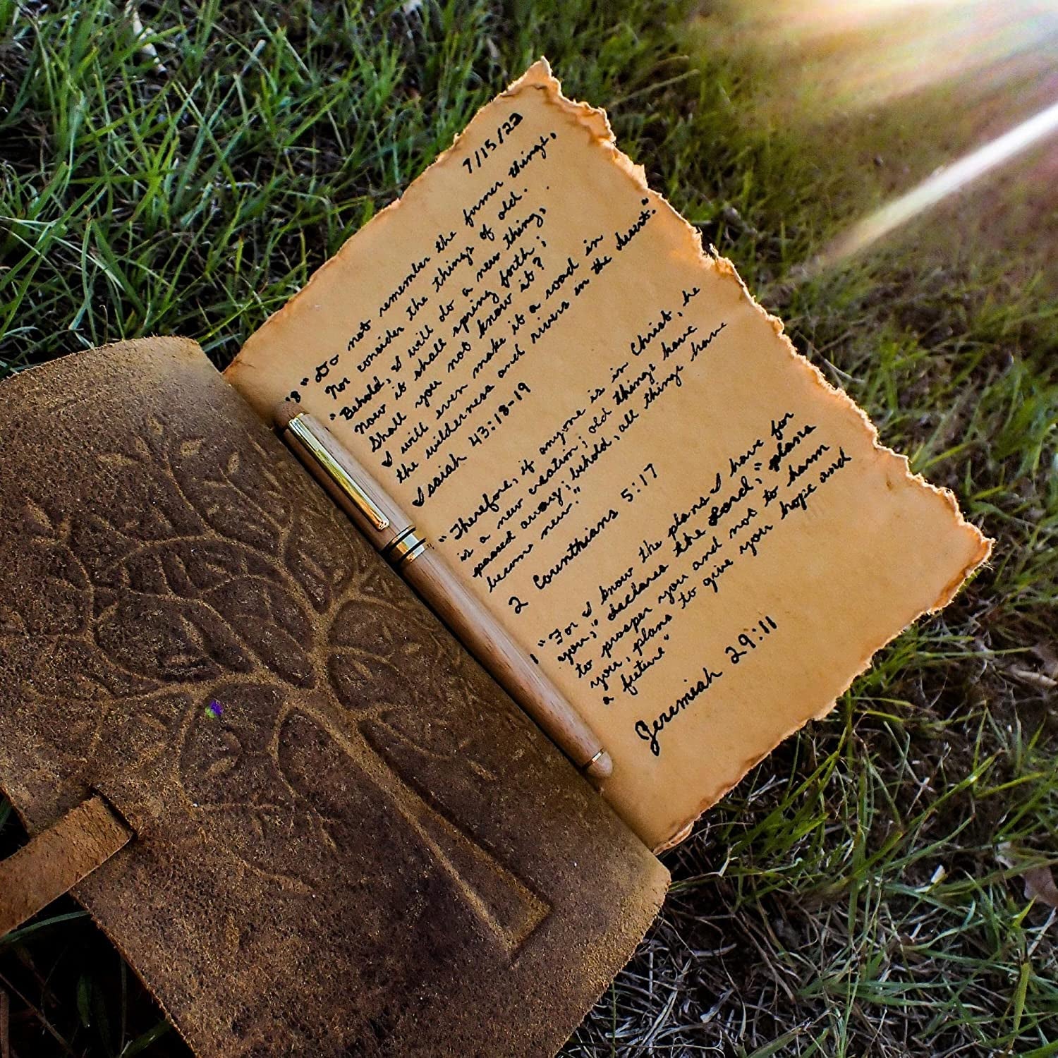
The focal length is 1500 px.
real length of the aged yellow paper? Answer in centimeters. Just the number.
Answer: 17.9
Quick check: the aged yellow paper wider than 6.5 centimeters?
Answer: Yep.
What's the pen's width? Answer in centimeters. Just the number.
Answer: 1.0
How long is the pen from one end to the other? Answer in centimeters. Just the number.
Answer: 13.5
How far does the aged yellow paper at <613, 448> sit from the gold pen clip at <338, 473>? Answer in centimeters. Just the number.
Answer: 7.6
